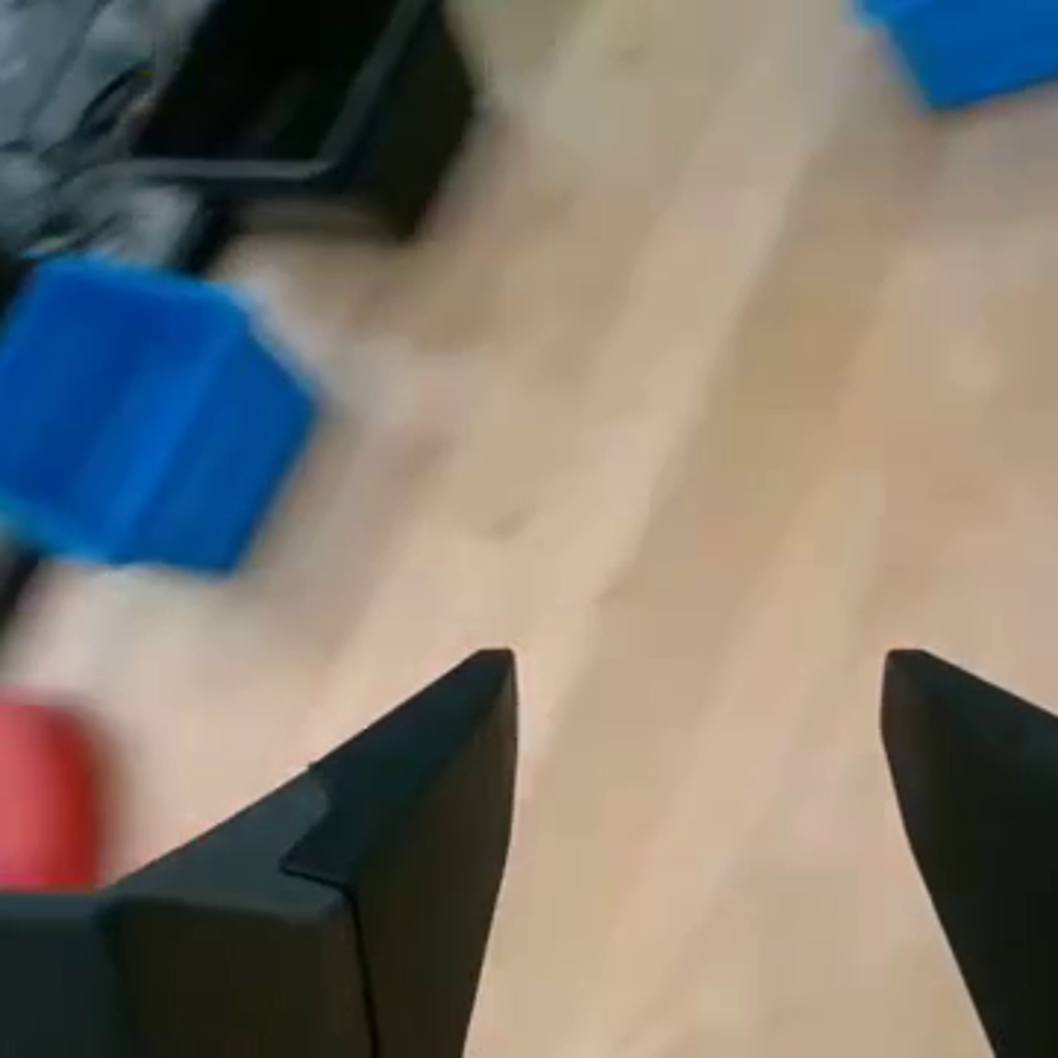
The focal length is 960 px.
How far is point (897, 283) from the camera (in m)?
0.313
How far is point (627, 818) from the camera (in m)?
0.287
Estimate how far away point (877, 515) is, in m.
0.287
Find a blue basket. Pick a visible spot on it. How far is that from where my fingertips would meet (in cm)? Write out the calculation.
Where the fingertips would meet: pixel (698, 705), depth ≈ 11.0 cm
Blue basket: pixel (121, 436), depth ≈ 46.3 cm
Forward = object depth - fingertip depth = 46.3 - 11.0 = 35.3 cm
Right of the fingertips ≈ -24.9 cm
Down from the fingertips ≈ -6.9 cm
Straight-line distance = √(forward² + right² + down²) = √(35.3² + (-24.9)² + (-6.9)²) = 43.7 cm
